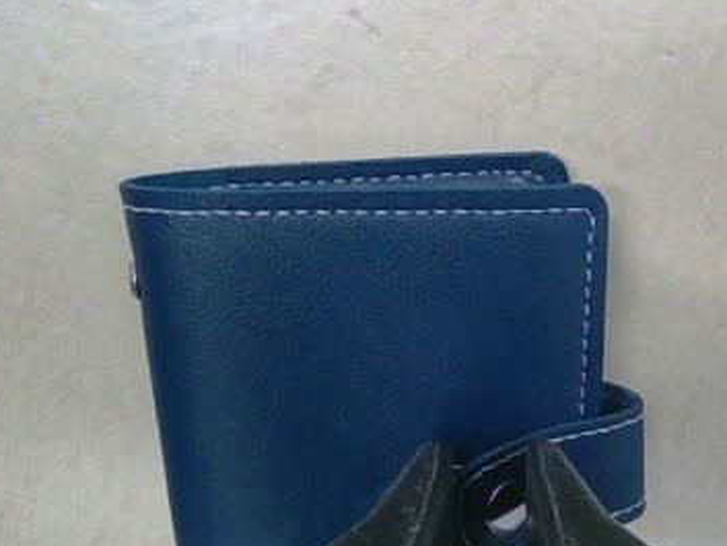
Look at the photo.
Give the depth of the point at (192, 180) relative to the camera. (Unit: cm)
16.2
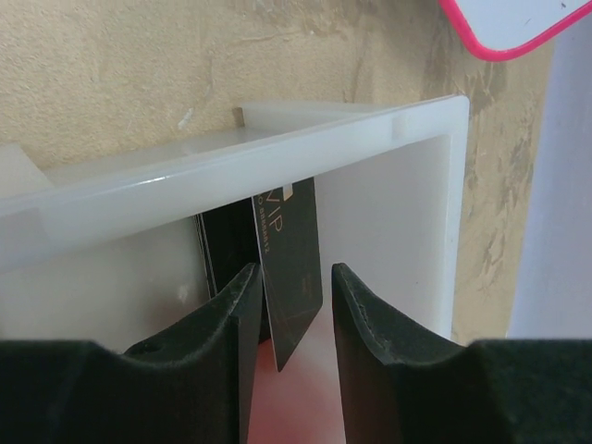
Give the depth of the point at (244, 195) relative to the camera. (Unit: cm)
8.5
